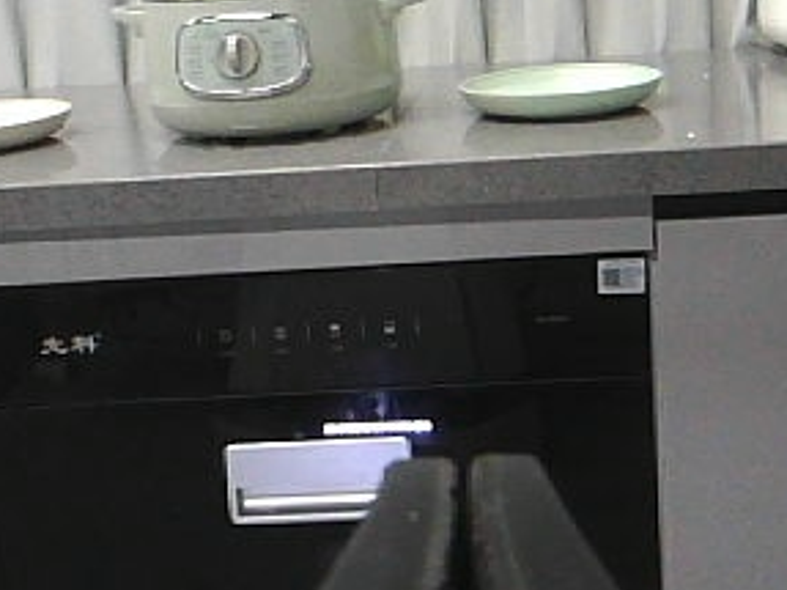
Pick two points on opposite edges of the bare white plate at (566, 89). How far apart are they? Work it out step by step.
True size: about 17.8 cm
Edge pixels: (465, 97), (659, 83)
Size in the image = sqrt((659 - 465)^2 + (97 - 83)^2) = 195 px
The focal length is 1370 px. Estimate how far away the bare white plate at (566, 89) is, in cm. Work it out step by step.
Distance = focal length * true size / size in the image = 1370 * 17.8 / 195 = 125.1 cm
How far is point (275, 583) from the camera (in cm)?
121.0
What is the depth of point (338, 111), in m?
1.300
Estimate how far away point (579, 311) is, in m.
1.131
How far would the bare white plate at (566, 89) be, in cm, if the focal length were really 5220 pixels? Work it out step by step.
Distance = focal length * true size / size in the image = 5220 * 17.8 / 195 = 476.5 cm
